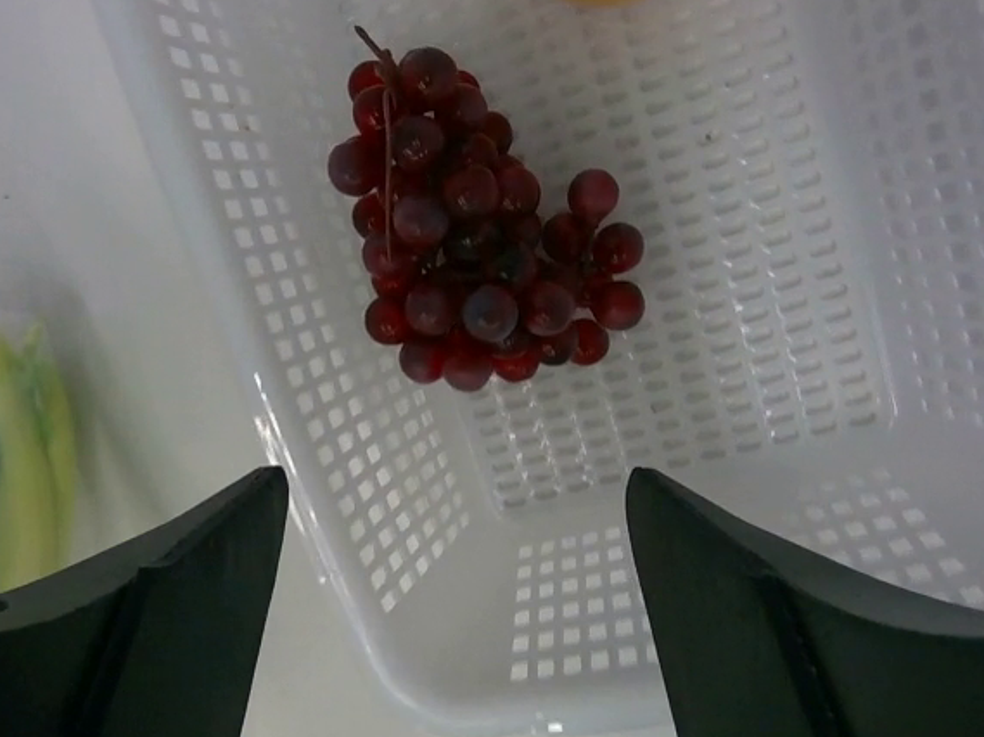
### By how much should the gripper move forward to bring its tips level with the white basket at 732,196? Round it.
Approx. 16 cm.

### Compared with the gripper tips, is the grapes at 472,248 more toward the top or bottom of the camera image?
Top.

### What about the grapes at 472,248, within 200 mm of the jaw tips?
Yes.

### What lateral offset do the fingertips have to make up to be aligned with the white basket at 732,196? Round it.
Right: 11 cm.

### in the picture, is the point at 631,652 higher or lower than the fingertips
Lower.

